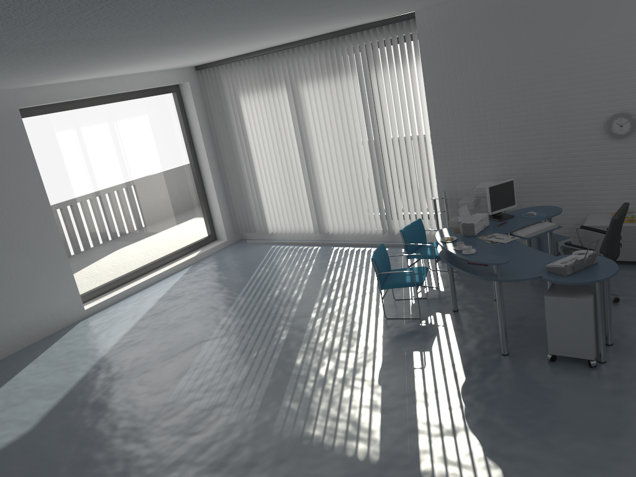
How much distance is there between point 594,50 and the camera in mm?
6060

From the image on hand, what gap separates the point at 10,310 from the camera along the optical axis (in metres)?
7.03

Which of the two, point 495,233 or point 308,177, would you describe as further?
point 308,177

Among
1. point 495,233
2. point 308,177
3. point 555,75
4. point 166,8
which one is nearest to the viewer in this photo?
point 166,8

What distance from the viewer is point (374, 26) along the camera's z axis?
24.4ft

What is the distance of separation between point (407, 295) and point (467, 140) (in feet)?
7.37

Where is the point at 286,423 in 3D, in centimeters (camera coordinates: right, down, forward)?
(-26, 151, 451)

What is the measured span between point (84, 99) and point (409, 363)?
6.16 metres

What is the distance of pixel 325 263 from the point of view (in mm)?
8179

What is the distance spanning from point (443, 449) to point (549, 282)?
1.82 m

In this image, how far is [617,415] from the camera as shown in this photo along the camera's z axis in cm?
386

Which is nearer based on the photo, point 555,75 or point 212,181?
point 555,75

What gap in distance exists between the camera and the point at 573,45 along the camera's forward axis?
6155 mm

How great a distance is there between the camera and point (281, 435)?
14.3 feet

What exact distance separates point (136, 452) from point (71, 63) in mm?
3711

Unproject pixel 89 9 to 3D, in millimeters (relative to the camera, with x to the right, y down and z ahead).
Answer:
(-1245, -1245, 2996)

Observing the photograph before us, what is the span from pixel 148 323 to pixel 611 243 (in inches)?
216

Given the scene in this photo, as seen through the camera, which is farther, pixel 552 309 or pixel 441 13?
pixel 441 13

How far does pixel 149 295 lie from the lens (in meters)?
8.29

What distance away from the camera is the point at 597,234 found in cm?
624

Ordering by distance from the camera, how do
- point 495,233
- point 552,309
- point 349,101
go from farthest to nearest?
point 349,101 > point 495,233 > point 552,309

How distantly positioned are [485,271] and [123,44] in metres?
3.69

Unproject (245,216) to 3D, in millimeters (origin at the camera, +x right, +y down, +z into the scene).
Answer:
(-1315, -401, 10008)
